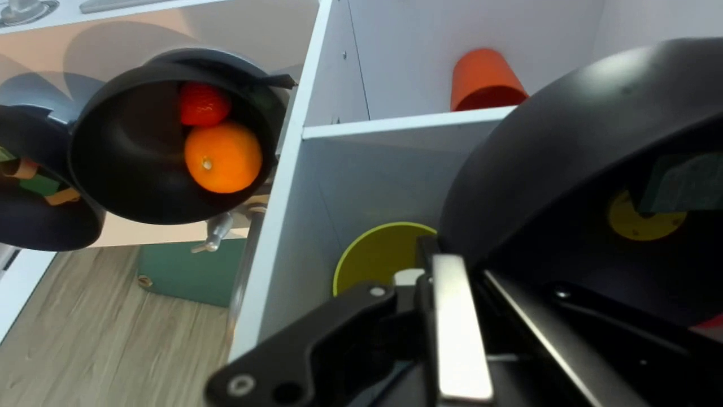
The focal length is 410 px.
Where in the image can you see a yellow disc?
(647,220)

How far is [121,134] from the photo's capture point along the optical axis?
0.377m

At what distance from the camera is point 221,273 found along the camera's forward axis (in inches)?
55.31

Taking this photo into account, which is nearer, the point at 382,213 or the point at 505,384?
the point at 505,384

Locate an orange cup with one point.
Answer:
(488,79)

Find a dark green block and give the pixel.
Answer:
(689, 180)

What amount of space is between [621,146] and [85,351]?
159.0cm

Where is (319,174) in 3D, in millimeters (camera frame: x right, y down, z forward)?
(-24, -18, 230)

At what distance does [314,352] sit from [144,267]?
150.7cm

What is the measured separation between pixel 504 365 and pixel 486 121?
0.467 ft

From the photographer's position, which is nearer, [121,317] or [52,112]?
[52,112]

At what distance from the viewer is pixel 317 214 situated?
0.756 ft

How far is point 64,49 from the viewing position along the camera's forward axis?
0.356 meters

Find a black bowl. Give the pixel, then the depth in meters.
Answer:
(536, 152), 0.117 meters

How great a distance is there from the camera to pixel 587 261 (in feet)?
0.719

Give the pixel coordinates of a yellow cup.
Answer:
(372,259)

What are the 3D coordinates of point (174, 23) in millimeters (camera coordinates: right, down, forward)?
(-152, -147, 334)

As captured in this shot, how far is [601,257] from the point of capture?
218 mm

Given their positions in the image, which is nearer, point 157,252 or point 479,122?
point 479,122

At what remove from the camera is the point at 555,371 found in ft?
0.277

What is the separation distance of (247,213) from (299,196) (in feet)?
0.951

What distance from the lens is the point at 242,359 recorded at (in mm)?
86
